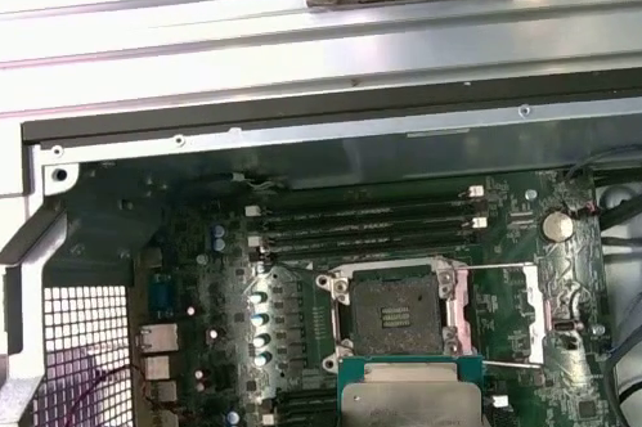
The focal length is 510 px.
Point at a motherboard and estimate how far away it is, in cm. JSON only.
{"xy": [277, 282], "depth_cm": 34.6}
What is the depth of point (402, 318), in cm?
34.0
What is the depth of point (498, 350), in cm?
34.0
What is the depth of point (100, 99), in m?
0.37
